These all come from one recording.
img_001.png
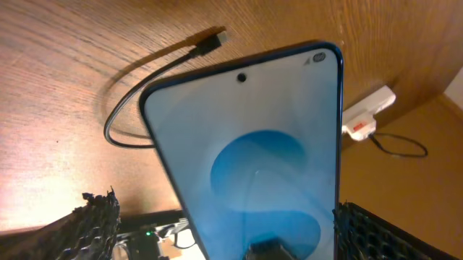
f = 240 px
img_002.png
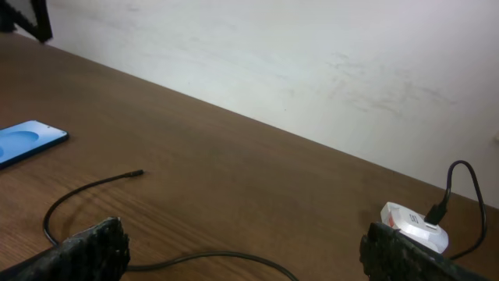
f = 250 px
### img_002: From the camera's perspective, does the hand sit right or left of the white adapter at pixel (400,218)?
left

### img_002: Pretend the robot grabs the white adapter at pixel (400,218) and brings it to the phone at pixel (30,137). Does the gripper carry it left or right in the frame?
left

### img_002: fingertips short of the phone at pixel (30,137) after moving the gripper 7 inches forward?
yes

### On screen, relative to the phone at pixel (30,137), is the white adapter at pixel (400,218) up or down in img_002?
down

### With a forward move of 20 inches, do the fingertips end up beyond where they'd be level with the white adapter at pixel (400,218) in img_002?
yes

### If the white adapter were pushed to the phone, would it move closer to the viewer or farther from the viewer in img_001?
closer

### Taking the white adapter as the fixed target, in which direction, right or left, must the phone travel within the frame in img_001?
right

